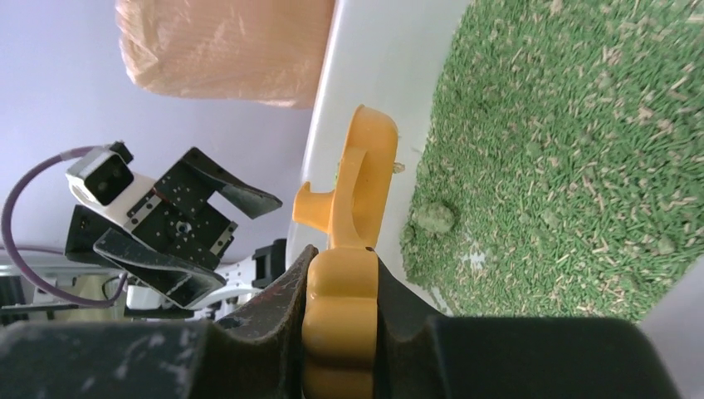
- the surface at column 251, row 326 z distance from camera: 70 millimetres
- measured depth of the handle @ column 342, row 324: 87 millimetres
- the surface at column 338, row 347 or the surface at column 41, row 72 in front: the surface at column 338, row 347
- distance camera to the surface at column 489, row 175: 309 millimetres
- the surface at column 634, row 300 distance to camera: 200 millimetres
